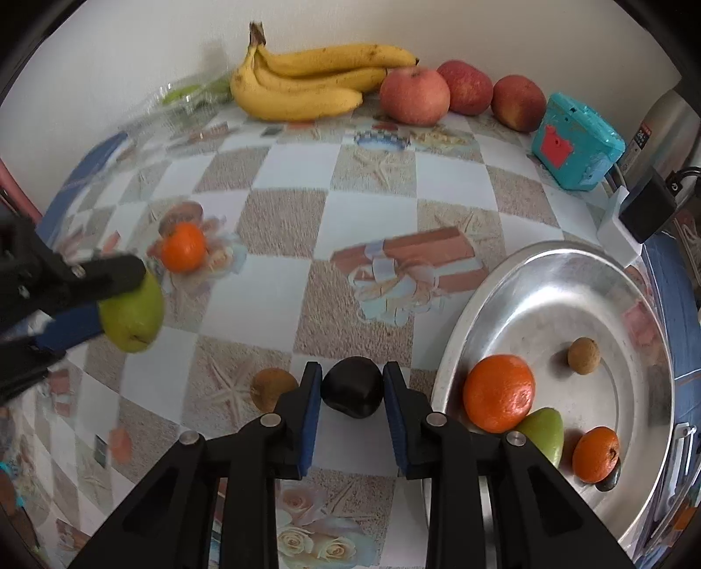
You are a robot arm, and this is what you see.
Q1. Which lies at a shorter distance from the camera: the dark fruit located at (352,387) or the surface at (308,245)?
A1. The dark fruit located at (352,387)

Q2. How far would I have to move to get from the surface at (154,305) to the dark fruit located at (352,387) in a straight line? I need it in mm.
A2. ~101 mm

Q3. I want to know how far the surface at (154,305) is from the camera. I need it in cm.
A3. ~10.2 cm

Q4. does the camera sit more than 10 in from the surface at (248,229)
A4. No

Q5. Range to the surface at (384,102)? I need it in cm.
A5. ~21.3 cm

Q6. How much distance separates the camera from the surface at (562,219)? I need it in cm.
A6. ~17.8 cm

